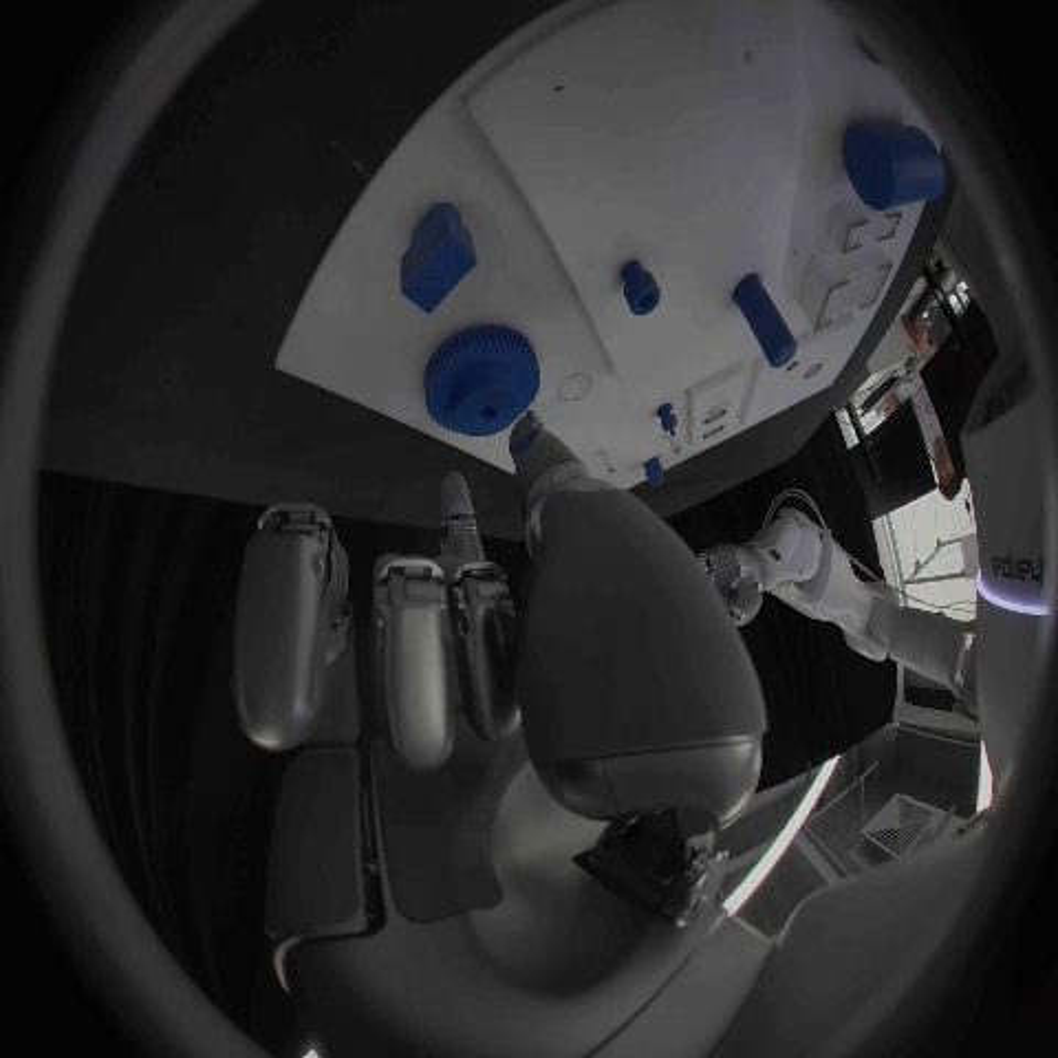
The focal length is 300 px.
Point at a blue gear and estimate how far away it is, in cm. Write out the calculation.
Position in the image: (483, 378)
Opposite edges: (438, 422), (524, 336)
Apparent span = √((524 - 438)² + (422 - 336)²) = 122 px
Actual span ≈ 5.5 cm
Distance = focal length · actual span / apparent span = 300 · 5.5 / 122 = 13.5 cm
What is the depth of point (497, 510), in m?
0.339
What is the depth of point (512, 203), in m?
0.078
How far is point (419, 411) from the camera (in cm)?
15.8
